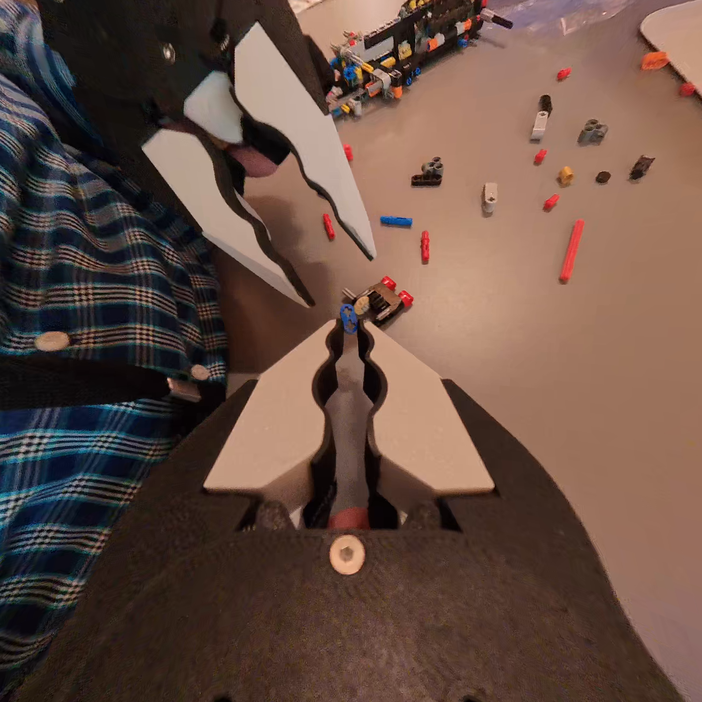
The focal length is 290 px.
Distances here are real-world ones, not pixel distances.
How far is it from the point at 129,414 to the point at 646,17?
19.95 inches

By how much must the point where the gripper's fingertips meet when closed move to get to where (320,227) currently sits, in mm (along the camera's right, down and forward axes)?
(-25, -84, 82)

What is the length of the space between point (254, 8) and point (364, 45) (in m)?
0.23

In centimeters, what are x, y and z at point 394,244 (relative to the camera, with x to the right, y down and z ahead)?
(3.2, -7.7, 21.4)

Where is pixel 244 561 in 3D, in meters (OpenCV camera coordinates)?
(-0.018, 0.035, 0.048)

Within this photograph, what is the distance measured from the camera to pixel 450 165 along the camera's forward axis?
236 millimetres

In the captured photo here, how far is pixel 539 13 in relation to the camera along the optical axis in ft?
0.96

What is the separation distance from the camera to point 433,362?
0.17m

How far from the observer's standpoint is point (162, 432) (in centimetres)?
14.2

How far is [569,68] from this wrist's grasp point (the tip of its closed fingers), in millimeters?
306

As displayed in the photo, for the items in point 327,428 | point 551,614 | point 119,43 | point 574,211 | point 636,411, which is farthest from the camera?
point 574,211

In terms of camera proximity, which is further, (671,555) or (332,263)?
(332,263)

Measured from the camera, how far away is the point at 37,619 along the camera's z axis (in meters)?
0.11

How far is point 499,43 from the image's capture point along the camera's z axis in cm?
29.0

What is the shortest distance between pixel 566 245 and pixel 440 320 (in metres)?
0.10

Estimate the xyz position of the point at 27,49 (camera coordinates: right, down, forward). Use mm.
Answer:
(-184, -172, 168)

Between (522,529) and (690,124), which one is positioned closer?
(522,529)

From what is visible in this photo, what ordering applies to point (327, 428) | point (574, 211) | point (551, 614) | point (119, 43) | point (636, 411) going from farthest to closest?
1. point (574, 211)
2. point (636, 411)
3. point (119, 43)
4. point (327, 428)
5. point (551, 614)

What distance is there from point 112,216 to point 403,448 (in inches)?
7.40

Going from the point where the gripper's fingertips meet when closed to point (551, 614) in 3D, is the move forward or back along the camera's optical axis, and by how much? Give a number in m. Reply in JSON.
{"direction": "back", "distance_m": 0.109}

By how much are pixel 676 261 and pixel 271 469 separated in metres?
0.24

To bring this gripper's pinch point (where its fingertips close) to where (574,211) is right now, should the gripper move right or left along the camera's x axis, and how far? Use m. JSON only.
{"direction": "right", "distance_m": 0.149}

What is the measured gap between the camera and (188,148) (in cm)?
13.3

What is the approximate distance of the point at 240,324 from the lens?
21.1 cm

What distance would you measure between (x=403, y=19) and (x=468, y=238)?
0.24m
